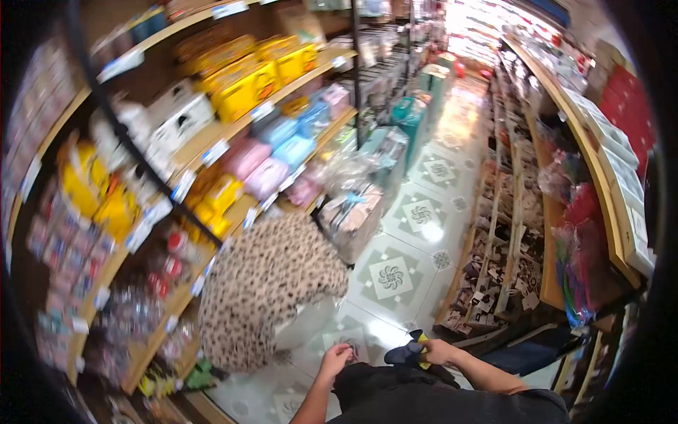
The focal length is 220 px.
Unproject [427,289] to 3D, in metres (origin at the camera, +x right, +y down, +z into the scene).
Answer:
(0.648, 0.604, 1.276)

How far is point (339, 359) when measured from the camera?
1.417 feet

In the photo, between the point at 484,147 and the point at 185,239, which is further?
the point at 484,147

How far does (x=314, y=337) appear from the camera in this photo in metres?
1.16

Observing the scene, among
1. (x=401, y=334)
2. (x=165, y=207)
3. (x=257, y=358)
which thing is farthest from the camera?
(x=401, y=334)

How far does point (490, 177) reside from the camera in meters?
1.40

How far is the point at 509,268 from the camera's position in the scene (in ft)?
2.05

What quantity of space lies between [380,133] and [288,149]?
767mm

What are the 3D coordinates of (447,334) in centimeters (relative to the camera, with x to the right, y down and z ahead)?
(70.9, 82.2, 100.4)

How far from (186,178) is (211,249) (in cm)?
32.4

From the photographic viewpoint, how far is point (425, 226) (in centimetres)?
152.4

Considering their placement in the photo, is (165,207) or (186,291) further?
(186,291)

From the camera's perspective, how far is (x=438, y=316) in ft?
3.73

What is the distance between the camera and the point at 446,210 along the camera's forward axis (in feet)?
5.17

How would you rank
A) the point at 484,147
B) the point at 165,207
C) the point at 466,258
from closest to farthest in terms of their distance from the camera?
1. the point at 165,207
2. the point at 466,258
3. the point at 484,147

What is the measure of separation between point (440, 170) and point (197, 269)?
6.428ft

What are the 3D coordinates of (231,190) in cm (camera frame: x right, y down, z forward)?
(-38.2, -3.7, 77.0)

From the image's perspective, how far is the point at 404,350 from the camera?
0.44m

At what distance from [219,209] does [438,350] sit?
0.83 m

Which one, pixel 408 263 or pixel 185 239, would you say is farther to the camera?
pixel 408 263

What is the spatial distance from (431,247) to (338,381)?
3.711ft

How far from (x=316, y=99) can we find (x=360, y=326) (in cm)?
133.6

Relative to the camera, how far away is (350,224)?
1078 mm
